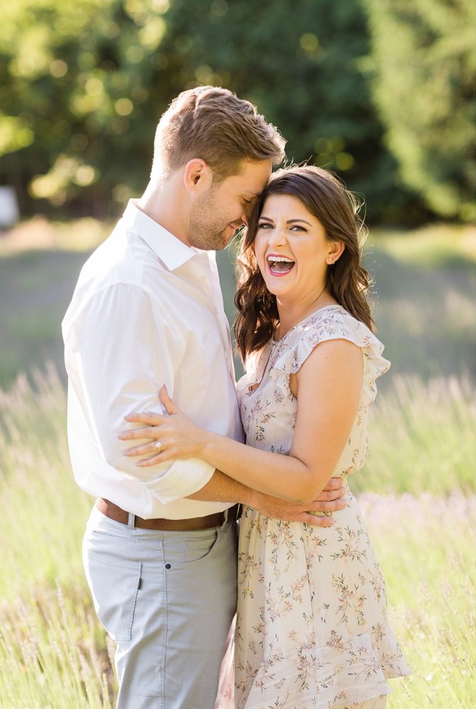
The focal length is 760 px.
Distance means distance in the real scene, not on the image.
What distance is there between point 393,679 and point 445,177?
21.5m

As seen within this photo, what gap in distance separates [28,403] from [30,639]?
329 centimetres

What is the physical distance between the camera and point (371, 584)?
266 centimetres

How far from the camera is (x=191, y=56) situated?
1179 inches

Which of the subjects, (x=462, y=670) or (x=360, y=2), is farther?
(x=360, y=2)

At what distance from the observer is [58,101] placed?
121 feet

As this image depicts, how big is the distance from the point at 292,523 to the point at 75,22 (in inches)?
1457

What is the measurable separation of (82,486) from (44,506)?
222cm

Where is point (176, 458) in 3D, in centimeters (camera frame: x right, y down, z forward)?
(-18, 31, 227)

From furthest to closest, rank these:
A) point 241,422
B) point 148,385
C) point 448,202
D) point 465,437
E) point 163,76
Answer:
point 163,76
point 448,202
point 465,437
point 241,422
point 148,385

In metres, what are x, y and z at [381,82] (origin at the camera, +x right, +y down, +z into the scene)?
(4.72, -8.93, 24.83)

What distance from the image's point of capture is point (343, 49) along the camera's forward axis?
28145mm

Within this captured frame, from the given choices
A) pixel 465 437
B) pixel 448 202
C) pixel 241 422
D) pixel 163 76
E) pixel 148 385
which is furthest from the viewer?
pixel 163 76

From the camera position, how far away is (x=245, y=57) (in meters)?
29.5

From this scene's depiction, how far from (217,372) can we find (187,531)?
0.54 meters

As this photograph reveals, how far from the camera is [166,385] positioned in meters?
2.35

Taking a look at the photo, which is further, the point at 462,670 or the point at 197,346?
the point at 462,670

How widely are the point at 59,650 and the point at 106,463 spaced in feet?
4.14

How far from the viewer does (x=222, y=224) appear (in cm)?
268

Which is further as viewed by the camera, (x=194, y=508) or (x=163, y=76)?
(x=163, y=76)

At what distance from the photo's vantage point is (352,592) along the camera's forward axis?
260cm

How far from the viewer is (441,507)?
4500mm

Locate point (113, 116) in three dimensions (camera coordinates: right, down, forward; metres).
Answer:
(-5.40, -10.35, 32.76)
